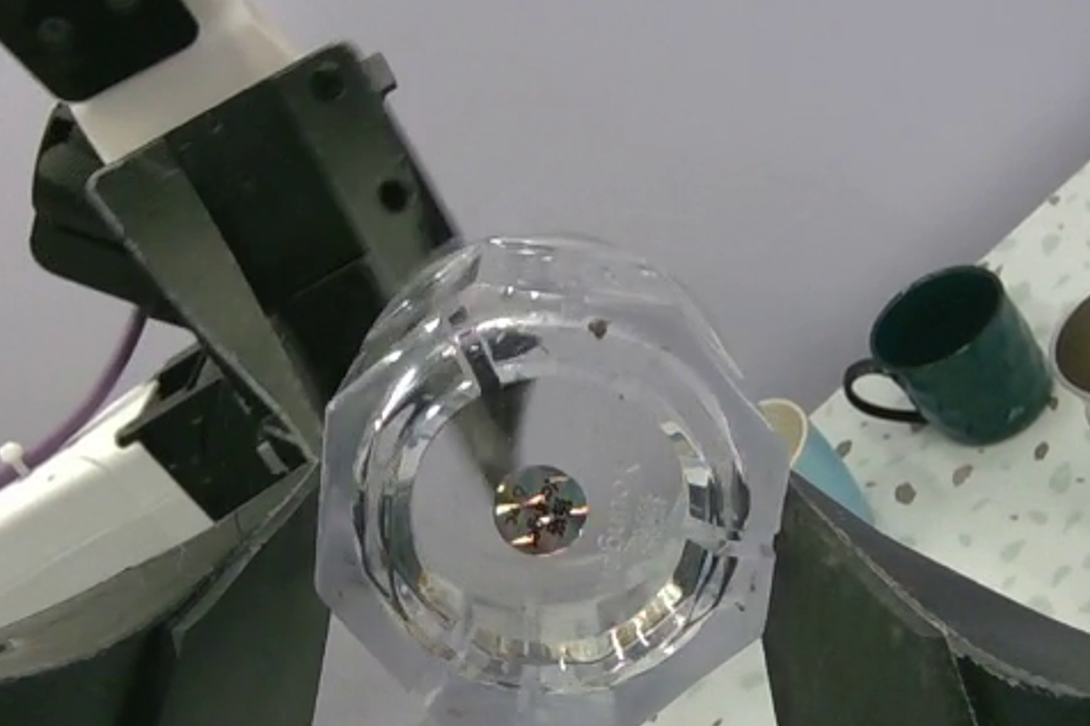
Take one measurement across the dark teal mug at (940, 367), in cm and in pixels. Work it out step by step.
Physical size ≈ 11.1 cm
Endpoints: (897, 296), (987, 442)
Apparent size = √((987 - 897)² + (442 - 296)²) = 172 px
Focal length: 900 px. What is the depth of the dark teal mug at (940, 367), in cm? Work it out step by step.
Distance = focal length × physical size / apparent size = 900 × 11.1 / 172 = 58.1 cm
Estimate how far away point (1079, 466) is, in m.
0.527
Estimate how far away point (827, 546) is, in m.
0.105
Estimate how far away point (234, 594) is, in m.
0.095
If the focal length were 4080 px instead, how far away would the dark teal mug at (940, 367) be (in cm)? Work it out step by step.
Distance = focal length × physical size / apparent size = 4080 × 11.1 / 172 = 263.3 cm
